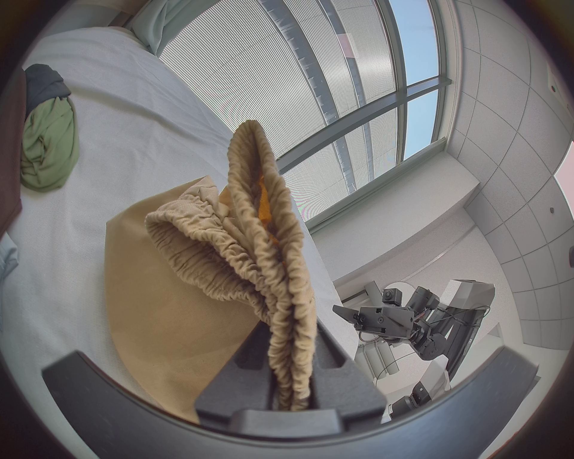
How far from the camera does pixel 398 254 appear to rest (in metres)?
2.148

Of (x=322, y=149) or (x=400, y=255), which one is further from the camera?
(x=400, y=255)

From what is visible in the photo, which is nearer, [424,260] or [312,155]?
[312,155]

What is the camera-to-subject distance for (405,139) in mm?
1534

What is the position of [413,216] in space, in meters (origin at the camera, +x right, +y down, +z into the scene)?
(1.651, -0.168, 1.662)

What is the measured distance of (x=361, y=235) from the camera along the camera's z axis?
1.925 meters

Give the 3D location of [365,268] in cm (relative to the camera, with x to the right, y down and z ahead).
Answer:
(109.9, 54.9, 200.0)

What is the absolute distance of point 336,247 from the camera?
6.672 feet

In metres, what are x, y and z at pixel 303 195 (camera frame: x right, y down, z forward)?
(0.195, -0.395, 1.780)

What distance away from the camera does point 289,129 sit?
1174 mm

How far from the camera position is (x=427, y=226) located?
5.214 feet

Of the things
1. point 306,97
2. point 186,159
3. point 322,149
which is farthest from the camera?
point 322,149

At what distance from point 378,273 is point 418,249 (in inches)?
31.30

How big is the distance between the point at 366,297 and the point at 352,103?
2.543m

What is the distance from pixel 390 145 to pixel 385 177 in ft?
1.376

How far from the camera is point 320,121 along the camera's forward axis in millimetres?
1191

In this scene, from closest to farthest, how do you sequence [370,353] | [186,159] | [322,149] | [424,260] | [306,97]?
[186,159] < [306,97] < [322,149] < [370,353] < [424,260]

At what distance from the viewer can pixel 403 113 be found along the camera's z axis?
1227mm

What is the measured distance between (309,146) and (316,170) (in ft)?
0.988

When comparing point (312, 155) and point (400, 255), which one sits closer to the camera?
point (312, 155)

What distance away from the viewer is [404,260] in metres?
2.086

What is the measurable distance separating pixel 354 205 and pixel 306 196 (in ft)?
2.407

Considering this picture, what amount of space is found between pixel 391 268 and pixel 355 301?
0.784 m
